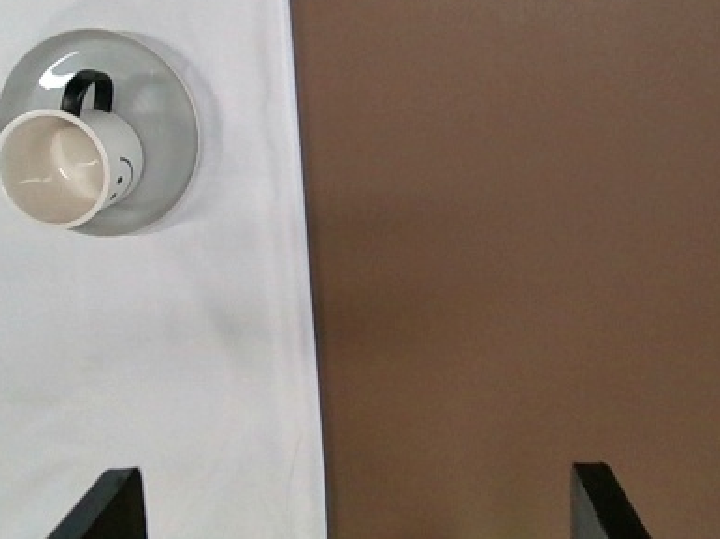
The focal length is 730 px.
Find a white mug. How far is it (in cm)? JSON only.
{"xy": [72, 160], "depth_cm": 63.4}
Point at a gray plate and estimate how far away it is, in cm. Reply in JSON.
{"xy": [154, 103], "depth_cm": 64.3}
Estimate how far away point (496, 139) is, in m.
0.641
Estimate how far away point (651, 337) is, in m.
0.667
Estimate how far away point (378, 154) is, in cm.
64.8
